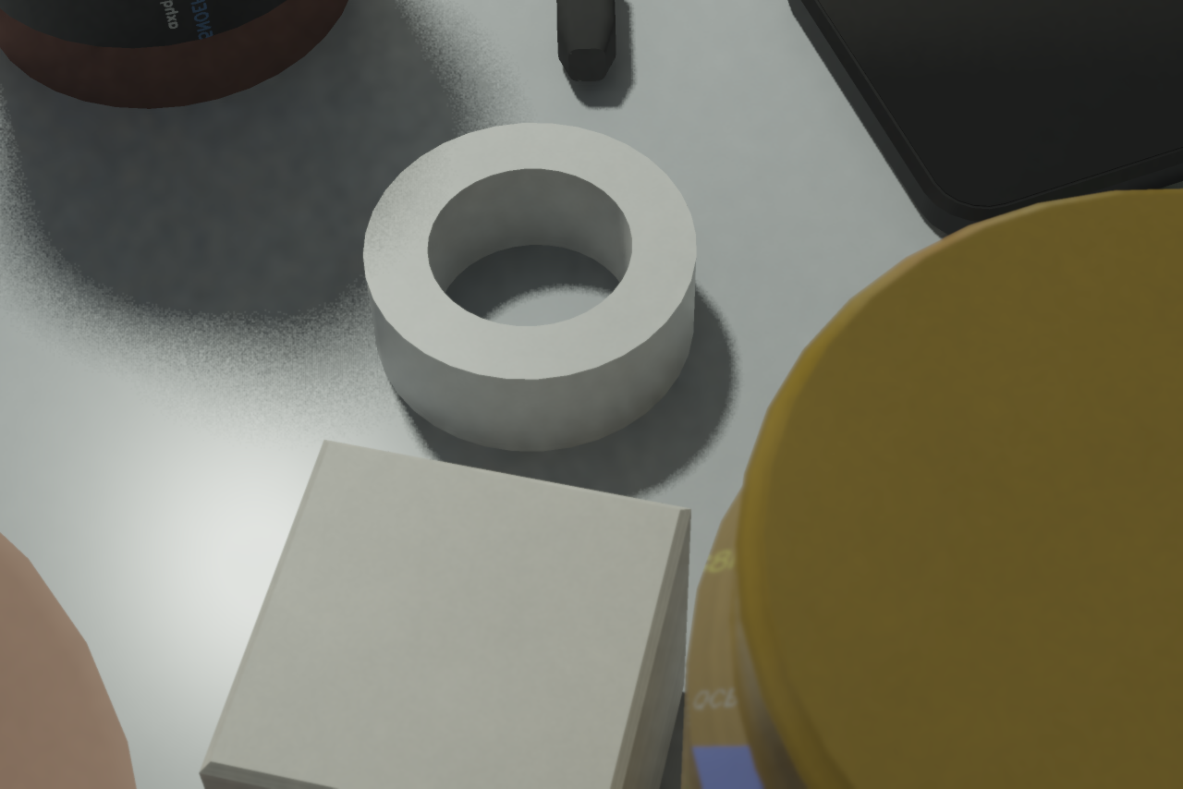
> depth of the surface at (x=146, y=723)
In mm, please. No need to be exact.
308 mm
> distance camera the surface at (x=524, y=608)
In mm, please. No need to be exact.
262 mm
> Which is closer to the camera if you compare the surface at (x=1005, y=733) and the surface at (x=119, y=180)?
the surface at (x=1005, y=733)
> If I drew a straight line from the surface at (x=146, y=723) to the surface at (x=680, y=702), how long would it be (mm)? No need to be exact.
77 mm
